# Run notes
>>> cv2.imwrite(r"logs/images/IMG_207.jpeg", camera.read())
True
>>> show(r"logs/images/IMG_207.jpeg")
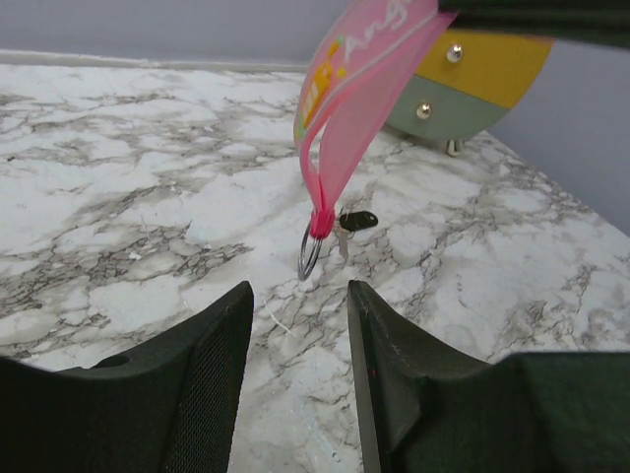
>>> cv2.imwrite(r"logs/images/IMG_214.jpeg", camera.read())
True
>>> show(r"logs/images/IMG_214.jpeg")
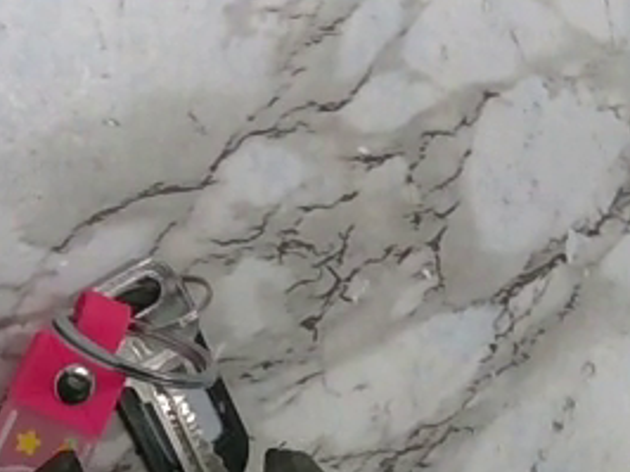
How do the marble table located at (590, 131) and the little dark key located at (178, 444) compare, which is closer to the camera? The little dark key.
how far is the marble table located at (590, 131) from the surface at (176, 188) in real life 13.2 centimeters.
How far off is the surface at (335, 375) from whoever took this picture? 21.1 centimeters.
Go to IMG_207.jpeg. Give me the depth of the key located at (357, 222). 39.2 centimeters.
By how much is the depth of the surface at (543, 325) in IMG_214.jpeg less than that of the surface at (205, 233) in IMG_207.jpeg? 6.7 centimeters.
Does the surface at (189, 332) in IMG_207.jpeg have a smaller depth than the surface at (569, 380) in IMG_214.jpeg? Yes.
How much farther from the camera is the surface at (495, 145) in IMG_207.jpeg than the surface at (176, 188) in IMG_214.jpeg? 48.5 centimeters.
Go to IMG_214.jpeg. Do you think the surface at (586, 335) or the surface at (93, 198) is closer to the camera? The surface at (93, 198).
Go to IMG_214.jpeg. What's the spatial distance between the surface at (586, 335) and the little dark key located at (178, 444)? 13.6 centimeters.
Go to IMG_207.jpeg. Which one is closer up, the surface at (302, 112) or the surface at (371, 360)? The surface at (371, 360).
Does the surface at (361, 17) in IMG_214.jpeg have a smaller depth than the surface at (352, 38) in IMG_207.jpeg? No.
